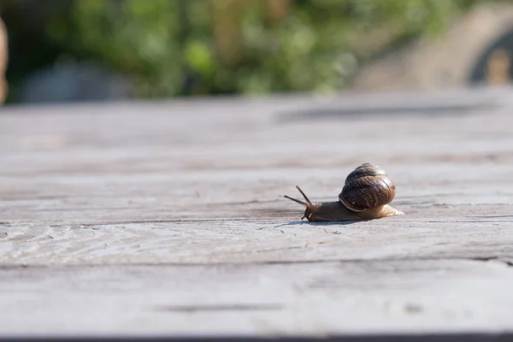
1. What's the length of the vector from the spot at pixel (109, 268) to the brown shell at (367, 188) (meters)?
0.105
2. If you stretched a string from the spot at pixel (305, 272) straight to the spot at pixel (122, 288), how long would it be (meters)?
0.052
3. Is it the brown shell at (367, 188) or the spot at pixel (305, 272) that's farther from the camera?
brown shell at (367, 188)
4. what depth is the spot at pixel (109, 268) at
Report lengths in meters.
0.306
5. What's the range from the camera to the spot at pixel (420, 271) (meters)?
0.296
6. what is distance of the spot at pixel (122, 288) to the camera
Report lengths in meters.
0.290
